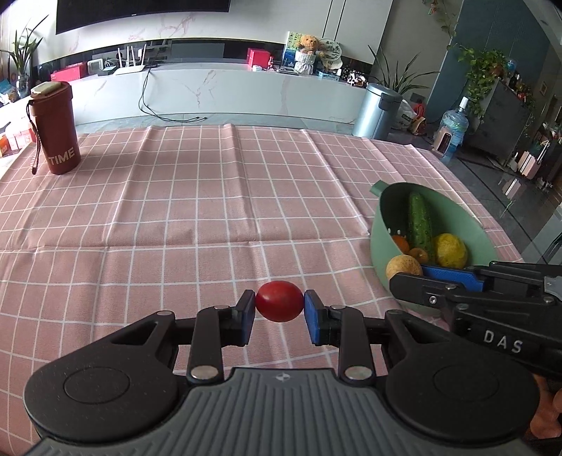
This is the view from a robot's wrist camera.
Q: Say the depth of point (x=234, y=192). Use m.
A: Roughly 0.38 m from the viewpoint.
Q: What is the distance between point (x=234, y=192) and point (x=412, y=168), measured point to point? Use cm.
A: I get 44 cm.
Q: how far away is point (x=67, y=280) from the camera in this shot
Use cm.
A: Approximately 22 cm.
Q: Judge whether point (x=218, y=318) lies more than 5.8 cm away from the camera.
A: Yes.
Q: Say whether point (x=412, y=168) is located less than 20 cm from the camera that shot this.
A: No.
